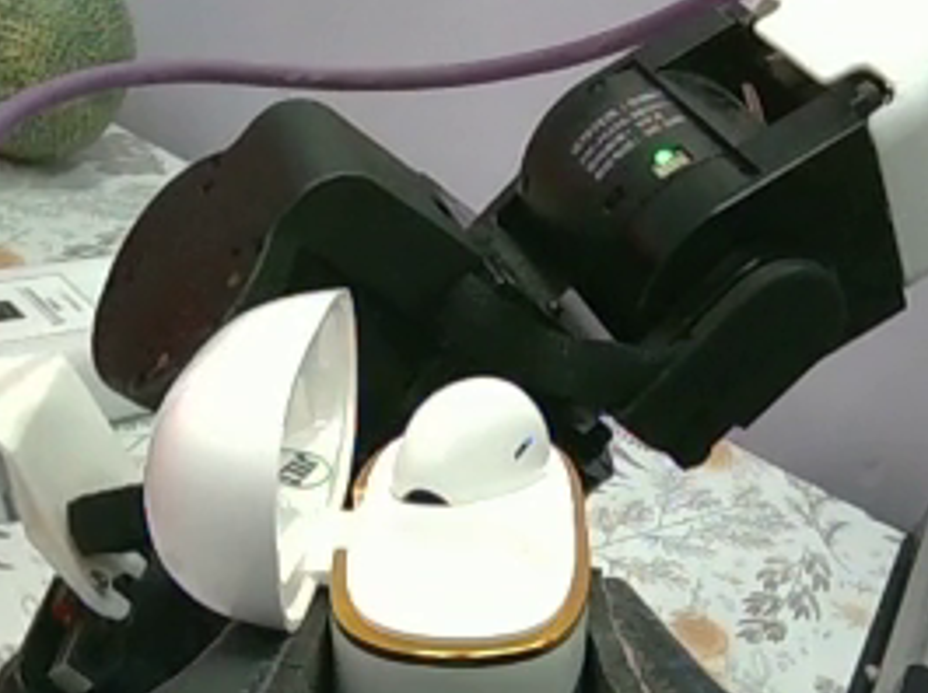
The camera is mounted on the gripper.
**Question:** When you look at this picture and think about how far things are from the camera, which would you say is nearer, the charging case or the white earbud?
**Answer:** The charging case

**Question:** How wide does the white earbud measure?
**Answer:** ~1.5 cm

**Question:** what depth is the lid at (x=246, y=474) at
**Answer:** ~11.0 cm

